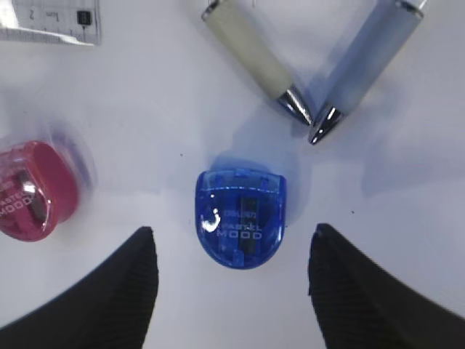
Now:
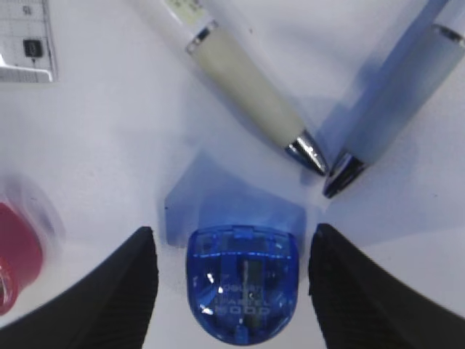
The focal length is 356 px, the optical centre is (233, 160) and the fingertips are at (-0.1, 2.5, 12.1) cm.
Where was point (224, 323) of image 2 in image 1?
[225, 249]
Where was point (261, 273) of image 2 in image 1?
[256, 204]
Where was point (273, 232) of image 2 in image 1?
[267, 172]
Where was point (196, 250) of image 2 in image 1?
[203, 184]
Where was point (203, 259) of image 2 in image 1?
[209, 192]
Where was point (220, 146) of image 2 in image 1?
[226, 101]
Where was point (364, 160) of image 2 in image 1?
[342, 110]
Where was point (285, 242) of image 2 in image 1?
[276, 181]
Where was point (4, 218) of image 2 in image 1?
[50, 155]
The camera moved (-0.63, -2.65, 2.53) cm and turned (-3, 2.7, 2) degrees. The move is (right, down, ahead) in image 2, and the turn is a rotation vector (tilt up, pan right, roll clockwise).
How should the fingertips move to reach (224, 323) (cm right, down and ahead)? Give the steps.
In image 1: (225, 249)
Lens distortion: small
With the camera's turn undone = (225, 249) rotated by (3, -2.7, -2) degrees = (211, 230)
Parallax in y = 230 - 323 = -93 px
Pixels from centre = 230 - 160 = 70 px
Depth = (focal length * move down - pixels from centre * move ahead) / parallax = (356 * (-2.65) - 70 * 2.53) / (-93) = (-943.4 - 177.1) / (-93) = -1120.5 / (-93) = 12.0 cm
Right of the camera = (x - centre x) * depth / focal length = (224 - 233) * 12.0 / 356 = -0.3 cm
Down from the camera = (y - centre y) * depth / focal length = (323 - 160) * 12.0 / 356 = 5.5 cm
Offset = (right, down, depth) - fingertips = (-0.3, 5.5, 12.0) - (-0.1, 2.5, 12.1) = (-0.2, 3.0, -0.1) cm
If I closed now, would that point be between the fingertips? no
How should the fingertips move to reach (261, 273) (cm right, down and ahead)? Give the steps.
In image 1: (256, 204)
Lens distortion: small
With the camera's turn undone = (256, 204) rotated by (3, -2.7, -2) degrees = (240, 185)
Parallax in y = 185 - 273 = -88 px
Pixels from centre = 185 - 160 = 25 px
Depth = (focal length * move down - pixels from centre * move ahead) / parallax = (356 * (-2.65) - 25 * 2.53) / (-88) = (-943.4 - 63.25) / (-88) = -1006.65 / (-88) = 11.4 cm
Right of the camera = (x - centre x) * depth / focal length = (261 - 233) * 11.4 / 356 = 0.9 cm
Down from the camera = (y - centre y) * depth / focal length = (273 - 160) * 11.4 / 356 = 3.6 cm
Offset = (right, down, depth) - fingertips = (0.9, 3.6, 11.4) - (-0.1, 2.5, 12.1) = (1.0, 1.1, -0.7) cm
If I closed now, would that point be between the fingertips? yes
